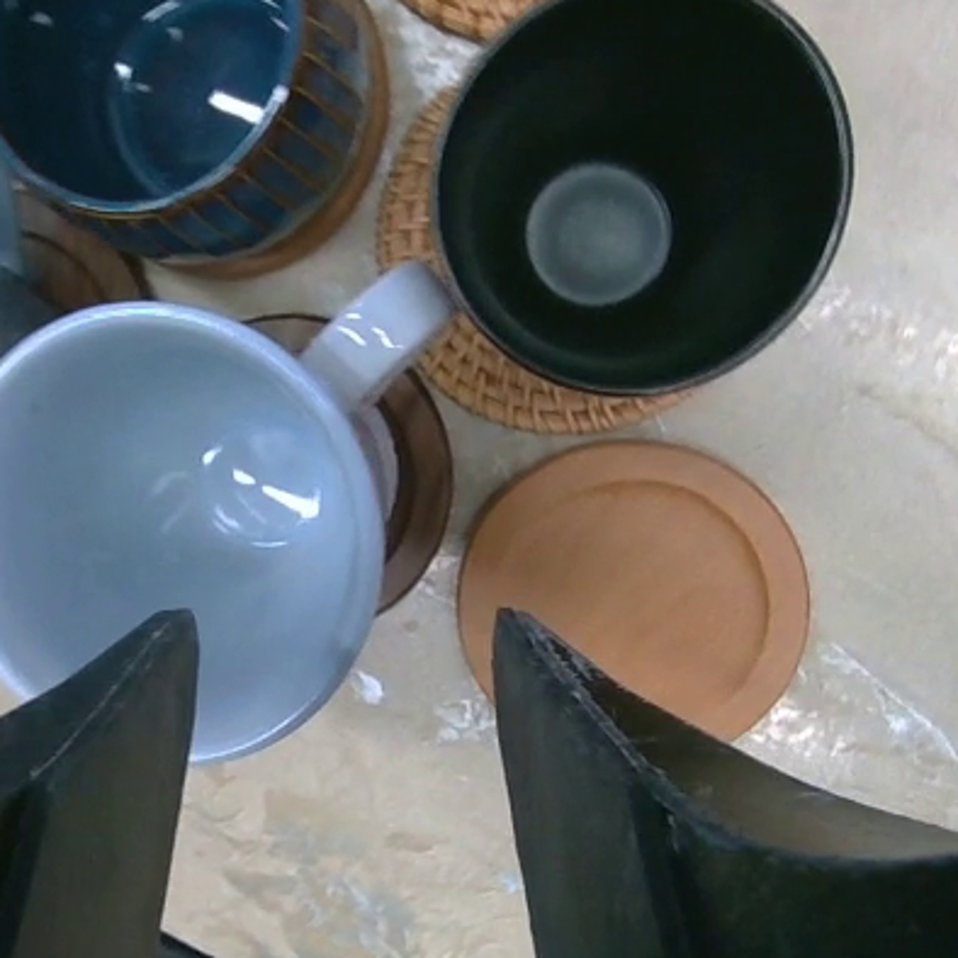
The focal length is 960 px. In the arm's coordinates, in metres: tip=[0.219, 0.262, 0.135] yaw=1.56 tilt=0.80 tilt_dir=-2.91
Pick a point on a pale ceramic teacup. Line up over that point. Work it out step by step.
Pale ceramic teacup: at (149, 460)
Where the gripper would land: (367, 609)
Error right in the image ≈ -0.057 m
Error up in the image ≈ 0.023 m
Image right, in the arm's axes = (cos(yaw), sin(yaw)) = (cos(1.56), sin(1.56)) = (0.011, 1.000)
Image up, in the arm's axes = (-sin(yaw), cos(yaw)) = (-1.000, 0.011)
Move = error right · image right + error up · image up = -0.057 · (0.011, 1.000) + 0.023 · (-1.000, 0.011) = (-0.024, -0.057) m
Goal = tip + move = (0.219, 0.262) + (-0.024, -0.057) = (0.195, 0.205) m
Length of the move = √((-0.024)² + (-0.057)²) = 0.062 m
Already lined up (within 0.02 m)? 0.062 ≥ 0.02, so no
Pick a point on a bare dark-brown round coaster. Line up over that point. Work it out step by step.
Bare dark-brown round coaster: at (424, 468)
Where the gripper would land: (367, 609)
Error right in the image ≈ -0.005 m (measured parallel to the ground, though from here the point appears right of the landing spot)
Error up in the image ≈ 0.019 m
Image right, in the arm's axes = (cos(yaw), sin(yaw)) = (cos(1.56), sin(1.56)) = (0.011, 1.000)
Image up, in the arm's axes = (-sin(yaw), cos(yaw)) = (-1.000, 0.011)
Move = error right · image right + error up · image up = -0.005 · (0.011, 1.000) + 0.019 · (-1.000, 0.011) = (-0.019, -0.005) m
Goal = tip + move = (0.219, 0.262) + (-0.019, -0.005) = (0.200, 0.257) m
Length of the move = √((-0.019)² + (-0.005)²) = 0.01965 m
Already lined up (within 0.02 m)? 0.01965 < 0.02, so yes
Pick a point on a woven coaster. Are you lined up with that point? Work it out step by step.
Woven coaster: at (468, 368)
Where the gripper would land: (367, 609)
Error right in the image ≈ 0.006 m
Error up in the image ≈ 0.045 m
Image right, in the arm's axes = (cos(yaw), sin(yaw)) = (cos(1.56), sin(1.56)) = (0.011, 1.000)
Image up, in the arm's axes = (-sin(yaw), cos(yaw)) = (-1.000, 0.011)
Move = error right · image right + error up · image up = 0.006 · (0.011, 1.000) + 0.045 · (-1.000, 0.011) = (-0.045, 0.006) m
Goal = tip + move = (0.219, 0.262) + (-0.045, 0.006) = (0.174, 0.268) m
Length of the move = √((-0.045)² + 0.006²) = 0.045 m
Lined up (within 0.02 m)? 0.045 ≥ 0.02, so no
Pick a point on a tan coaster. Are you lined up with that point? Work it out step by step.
Tan coaster: at (640, 550)
Where the gripper would land: (367, 609)
Error right in the image ≈ 0.051 m
Error up in the image ≈ -0.001 m
Image right, in the arm's axes = (cos(yaw), sin(yaw)) = (cos(1.56), sin(1.56)) = (0.011, 1.000)
Image up, in the arm's axes = (-sin(yaw), cos(yaw)) = (-1.000, 0.011)
Move = error right · image right + error up · image up = 0.051 · (0.011, 1.000) + (-0.001) · (-1.000, 0.011) = (0.002, 0.051) m
Goal = tip + move = (0.219, 0.262) + (0.002, 0.051) = (0.221, 0.313) m
Length of the move = √(0.002² + 0.051²) = 0.051 m
Lined up (within 0.02 m)? 0.051 ≥ 0.02, so no
